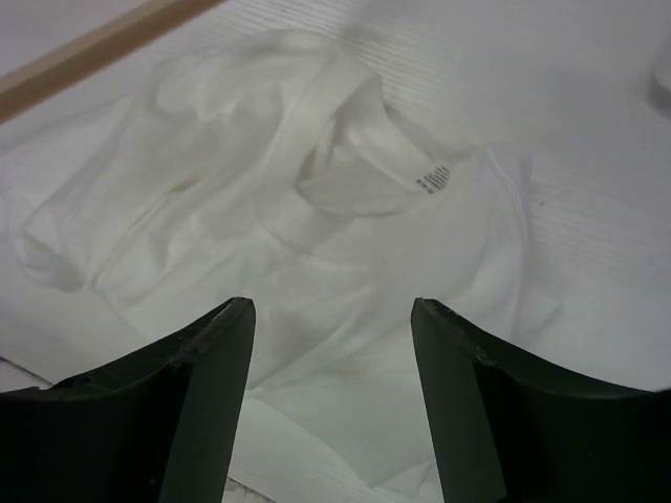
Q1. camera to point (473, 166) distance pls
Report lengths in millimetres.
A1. 210

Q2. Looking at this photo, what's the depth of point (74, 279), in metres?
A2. 0.334

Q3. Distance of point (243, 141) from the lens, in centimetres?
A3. 24.5

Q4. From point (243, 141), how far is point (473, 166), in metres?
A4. 0.131

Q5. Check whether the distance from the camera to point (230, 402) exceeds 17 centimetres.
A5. no

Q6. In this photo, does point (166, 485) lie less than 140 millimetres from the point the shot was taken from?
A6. yes

